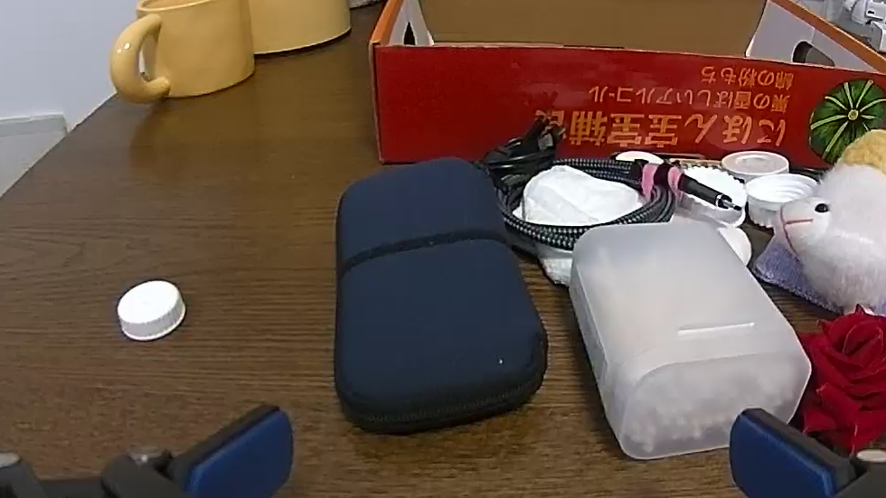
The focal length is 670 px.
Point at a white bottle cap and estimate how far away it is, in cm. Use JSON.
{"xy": [152, 310], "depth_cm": 25.2}
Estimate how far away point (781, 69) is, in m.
0.36
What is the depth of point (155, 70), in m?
0.47
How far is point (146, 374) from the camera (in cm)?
23.4
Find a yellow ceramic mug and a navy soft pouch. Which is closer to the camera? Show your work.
Yellow ceramic mug: pixel (193, 32), depth ~ 45.6 cm
Navy soft pouch: pixel (438, 326), depth ~ 22.6 cm
Comparison: 22.6 < 45.6
Closer to the camera: navy soft pouch
